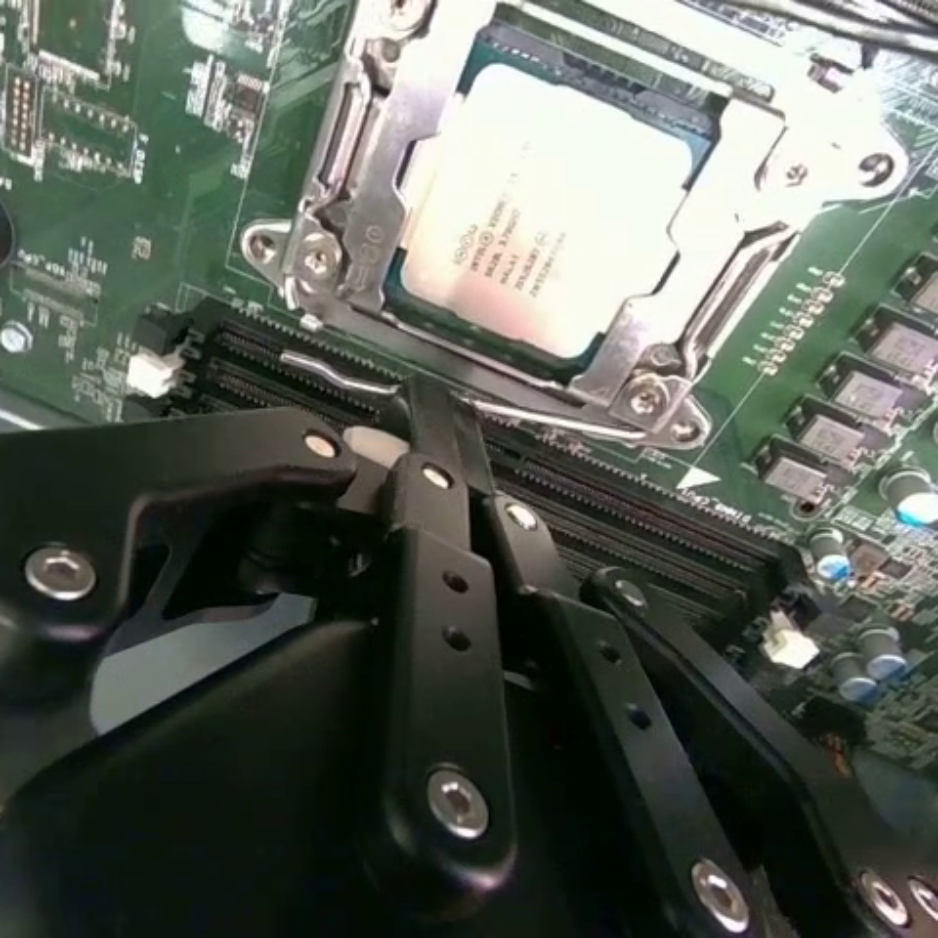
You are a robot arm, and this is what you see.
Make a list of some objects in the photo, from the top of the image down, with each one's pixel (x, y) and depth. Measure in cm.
silver screw: [319, 444]; 11.2 cm
cylindrical capacitor: [831, 563]; 16.2 cm
silver screw: [59, 573]; 6.9 cm
cylindrical capacitor: [882, 653]; 17.3 cm
cylindrical capacitor: [851, 679]; 17.8 cm
silver screw: [452, 798]; 6.3 cm
silver screw: [714, 888]; 6.6 cm
silver screw: [880, 895]; 7.8 cm

